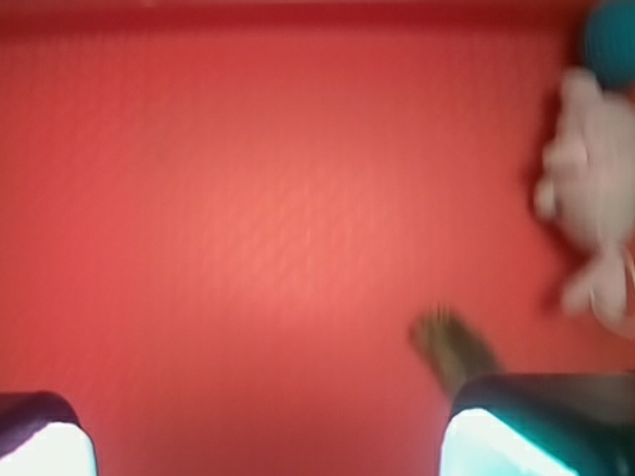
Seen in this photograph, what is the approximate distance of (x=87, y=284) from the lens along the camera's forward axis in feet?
0.663

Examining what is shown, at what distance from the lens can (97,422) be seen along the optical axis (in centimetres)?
19.5

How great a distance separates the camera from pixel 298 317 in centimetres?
21.1

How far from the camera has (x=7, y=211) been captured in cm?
20.2

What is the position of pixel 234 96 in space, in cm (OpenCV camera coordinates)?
(-3.9, -6.7, 22.1)

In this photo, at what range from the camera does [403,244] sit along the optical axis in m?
0.221

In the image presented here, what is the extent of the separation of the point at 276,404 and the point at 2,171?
169 mm

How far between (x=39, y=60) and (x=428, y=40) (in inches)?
7.52

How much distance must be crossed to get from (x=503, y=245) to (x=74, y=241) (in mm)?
197

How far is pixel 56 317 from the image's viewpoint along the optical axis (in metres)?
0.198

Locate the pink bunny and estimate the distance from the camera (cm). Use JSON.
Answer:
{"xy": [597, 183], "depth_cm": 20.4}

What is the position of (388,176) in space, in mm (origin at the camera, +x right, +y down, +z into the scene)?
(33, -29, 224)

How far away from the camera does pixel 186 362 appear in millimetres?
203

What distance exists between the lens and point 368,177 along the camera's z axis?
0.733 ft

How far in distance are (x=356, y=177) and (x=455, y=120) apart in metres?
0.056
